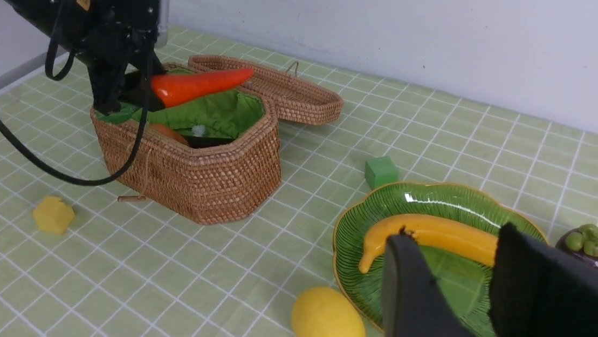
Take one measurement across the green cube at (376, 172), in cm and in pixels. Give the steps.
Actual span: about 4.4 cm
Endpoints: (365, 176), (396, 166)
Apparent span = sqrt((396 - 365)^2 + (176 - 166)^2) = 33 px
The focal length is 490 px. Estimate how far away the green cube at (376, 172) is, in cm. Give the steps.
Distance = focal length * actual span / apparent span = 490 * 4.4 / 33 = 65.3 cm
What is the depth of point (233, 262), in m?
0.62
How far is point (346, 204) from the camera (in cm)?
68.5
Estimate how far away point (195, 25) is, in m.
1.13
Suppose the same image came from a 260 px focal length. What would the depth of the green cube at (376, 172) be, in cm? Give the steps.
Distance = focal length * actual span / apparent span = 260 * 4.4 / 33 = 34.7 cm
